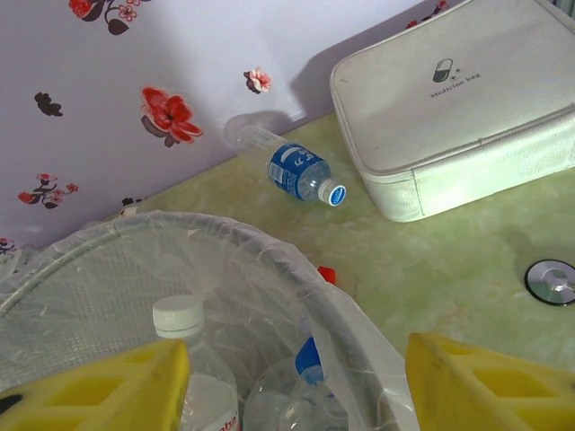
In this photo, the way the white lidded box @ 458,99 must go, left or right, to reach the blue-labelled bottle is left.
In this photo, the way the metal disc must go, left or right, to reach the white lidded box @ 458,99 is left.
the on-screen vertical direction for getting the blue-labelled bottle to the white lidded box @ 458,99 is up
